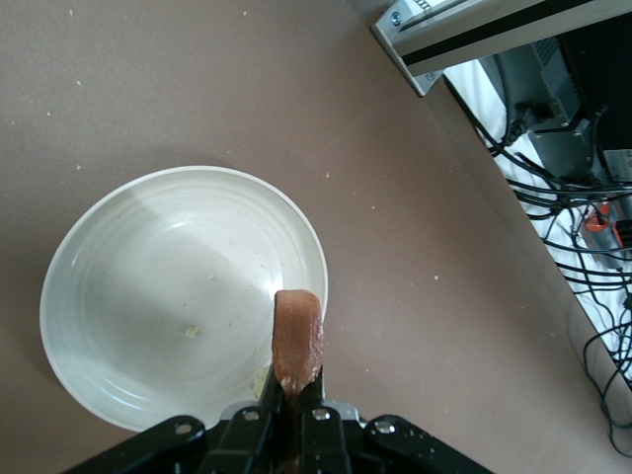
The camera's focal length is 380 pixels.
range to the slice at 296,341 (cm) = 14
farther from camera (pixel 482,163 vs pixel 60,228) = pixel 482,163
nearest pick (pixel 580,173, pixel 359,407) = pixel 359,407
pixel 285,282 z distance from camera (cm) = 32
